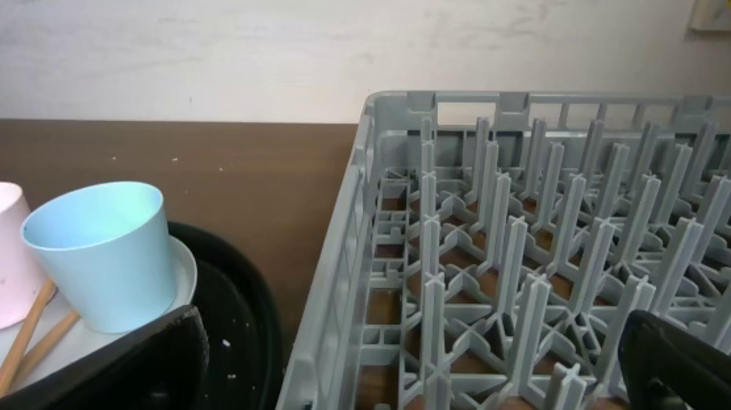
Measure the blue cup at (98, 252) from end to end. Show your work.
Real span ≈ 10.1 cm
Edges: (87, 186), (111, 331)
Apparent span = √((111 - 87)² + (331 - 186)²) = 147 px
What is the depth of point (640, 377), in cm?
8.7
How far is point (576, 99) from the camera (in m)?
0.446
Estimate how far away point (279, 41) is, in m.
0.580
